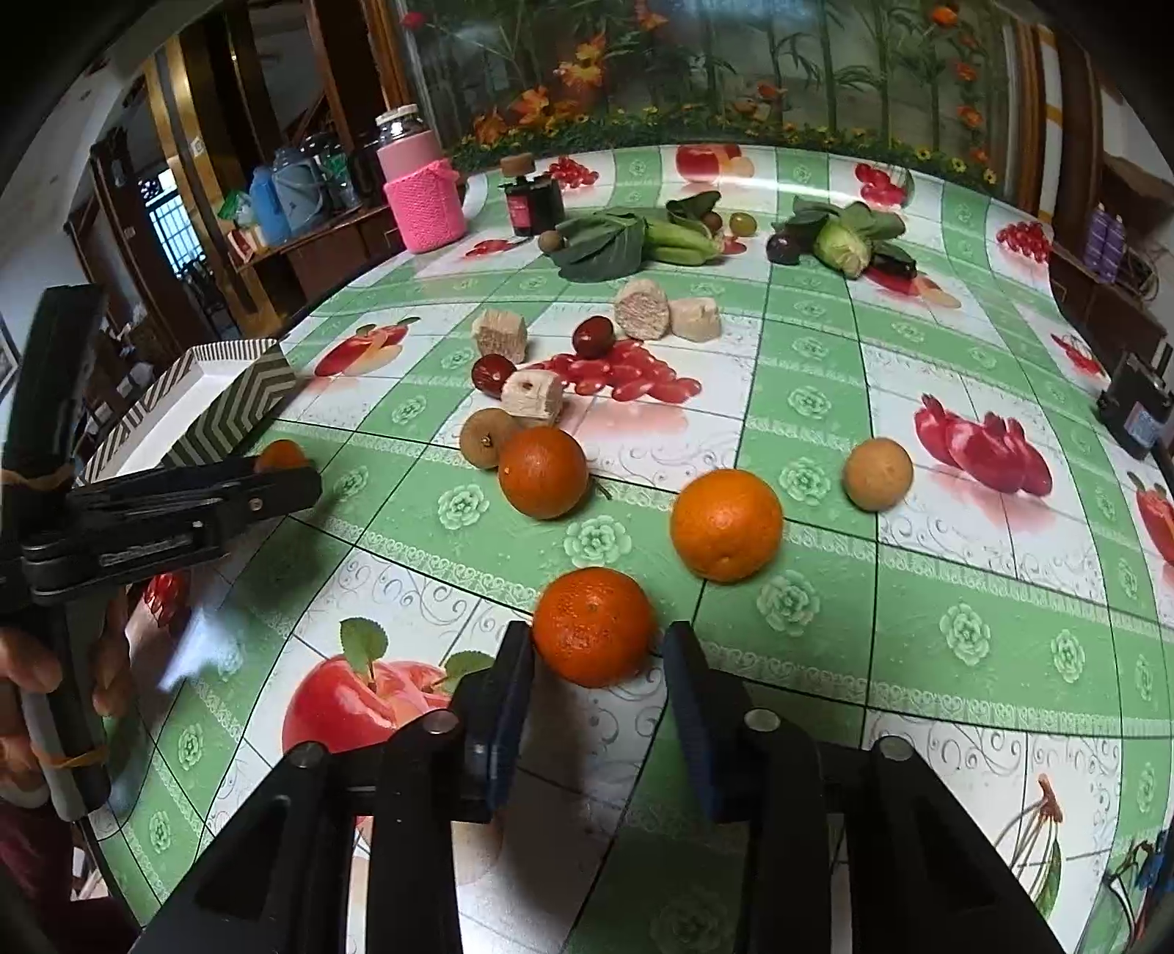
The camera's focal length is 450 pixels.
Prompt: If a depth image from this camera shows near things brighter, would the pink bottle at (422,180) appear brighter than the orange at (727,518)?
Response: No.

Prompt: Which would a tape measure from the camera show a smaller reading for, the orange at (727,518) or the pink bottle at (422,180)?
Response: The orange.

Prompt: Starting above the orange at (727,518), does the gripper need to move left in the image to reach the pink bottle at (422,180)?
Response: Yes.

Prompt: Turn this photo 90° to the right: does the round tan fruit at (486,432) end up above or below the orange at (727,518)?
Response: Above.

